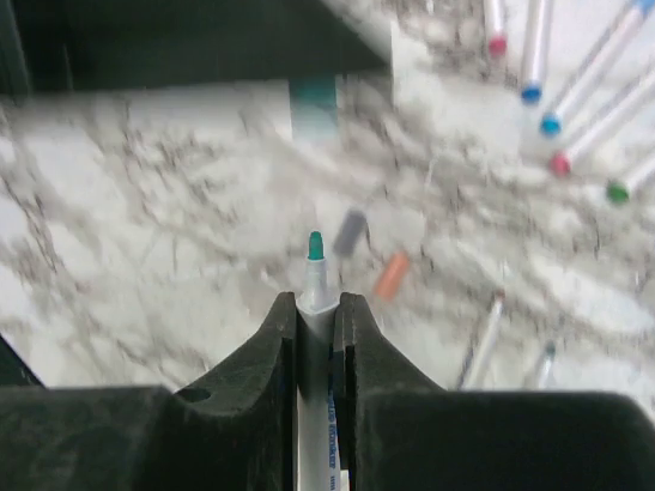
### Guess how far point (x=22, y=362) is from the lens. Round it.
Roughly 38 centimeters from the viewpoint.

### Which one is farther, camera-wise: point (x=607, y=285) or point (x=42, y=186)?
Point (x=42, y=186).

### distance from camera to point (x=40, y=153)? Round it.
I'd say 41 centimeters.

### ok so point (x=170, y=236) and point (x=531, y=201), which one is further away from the camera in this shot
It's point (x=170, y=236).

### From this vantage point, how far off is point (x=351, y=261)? Round it.
Its depth is about 31 centimeters.

